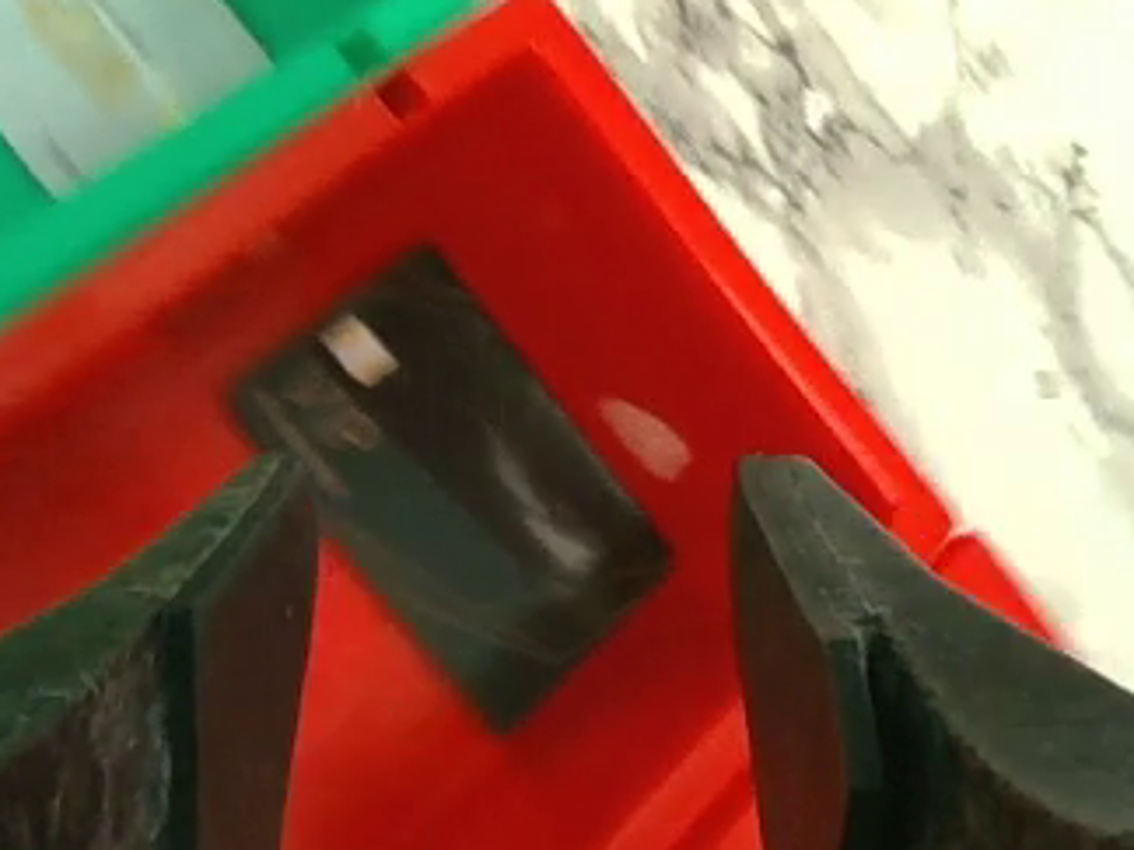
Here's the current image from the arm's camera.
Does the dark flat card stay within the width that fits between gripper fingers opened to 3 inches?
1. Yes 2. No
Answer: 1.
Compared with the dark flat card, which side is the red plastic bin at x=677, y=306 on in the image, left or right?
1. left 2. right
Answer: 2.
Down or up: in the picture, where is the dark flat card compared with the red plastic bin at x=677, y=306?
1. down 2. up
Answer: 1.
